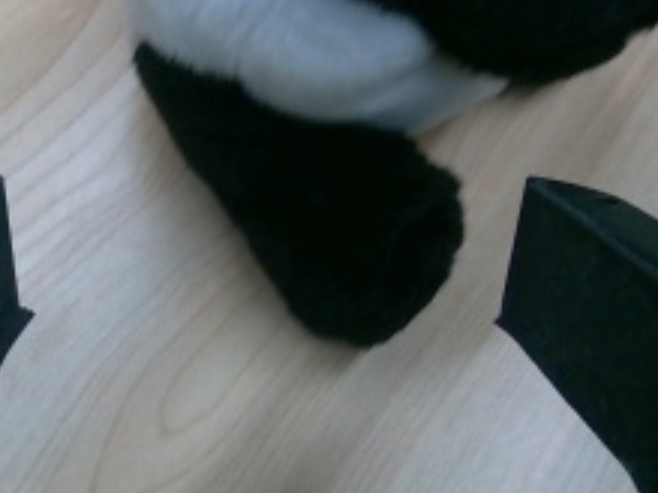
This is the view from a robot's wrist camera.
nearer of the spot at (x=226, y=293) and the spot at (x=298, y=175) - The spot at (x=298, y=175)
the spot at (x=635, y=52) distance from viewpoint - 24.3 centimetres
the spot at (x=494, y=64) distance from lens - 12.1 centimetres
range the spot at (x=235, y=193) to the spot at (x=133, y=311) - 4.0 centimetres
